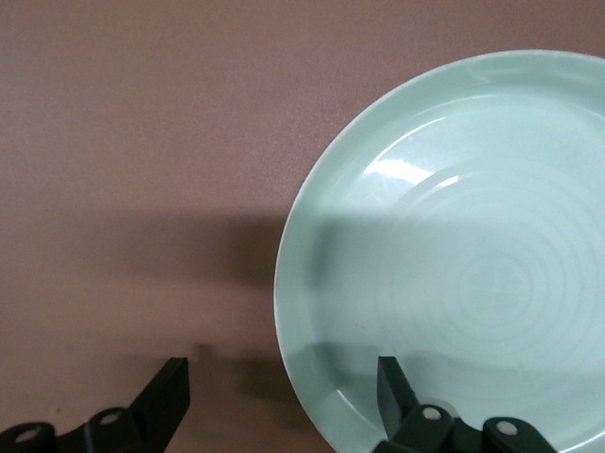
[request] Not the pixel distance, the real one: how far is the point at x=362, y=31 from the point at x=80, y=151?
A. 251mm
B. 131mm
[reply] B
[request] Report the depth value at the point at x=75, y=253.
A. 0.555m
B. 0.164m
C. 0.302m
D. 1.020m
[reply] B
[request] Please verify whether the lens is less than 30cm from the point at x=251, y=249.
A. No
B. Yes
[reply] B
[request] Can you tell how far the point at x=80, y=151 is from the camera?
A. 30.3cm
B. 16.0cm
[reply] B
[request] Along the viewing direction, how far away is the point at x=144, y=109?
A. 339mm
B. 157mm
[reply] B
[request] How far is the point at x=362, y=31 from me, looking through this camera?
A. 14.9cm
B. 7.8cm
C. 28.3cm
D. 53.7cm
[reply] A
